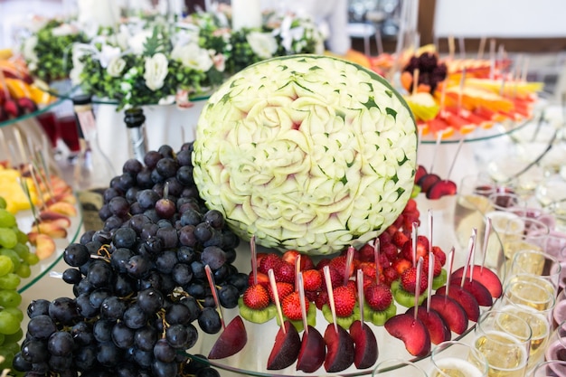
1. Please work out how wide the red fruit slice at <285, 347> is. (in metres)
0.027
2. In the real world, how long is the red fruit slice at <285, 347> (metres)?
0.050
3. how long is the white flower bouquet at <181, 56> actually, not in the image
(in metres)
0.447
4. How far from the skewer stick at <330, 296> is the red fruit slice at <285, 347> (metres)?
0.072
